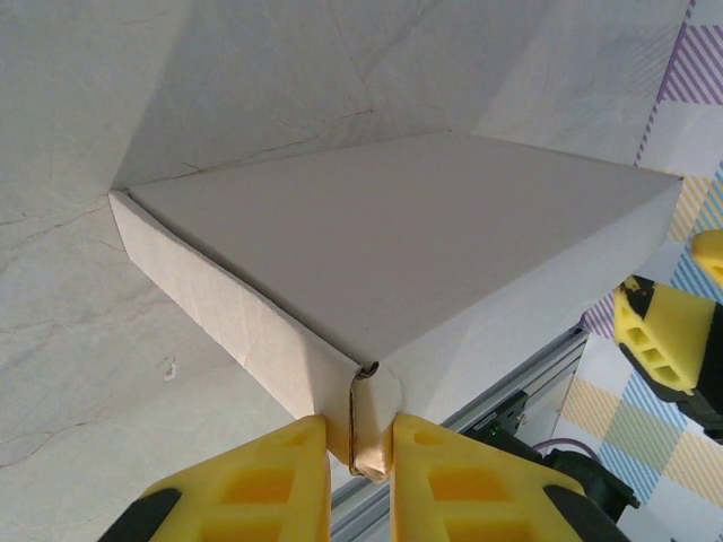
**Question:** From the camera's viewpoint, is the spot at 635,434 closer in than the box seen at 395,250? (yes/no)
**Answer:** No.

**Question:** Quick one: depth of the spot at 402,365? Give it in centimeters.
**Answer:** Somewhere near 8.4 centimeters.

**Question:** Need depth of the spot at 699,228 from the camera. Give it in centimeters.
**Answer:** 58.6 centimeters, roughly.

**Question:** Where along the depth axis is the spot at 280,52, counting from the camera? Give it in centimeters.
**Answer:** 18.2 centimeters or so.

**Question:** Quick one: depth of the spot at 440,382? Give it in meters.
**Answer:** Approximately 0.098 meters.

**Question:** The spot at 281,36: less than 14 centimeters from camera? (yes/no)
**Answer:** No.

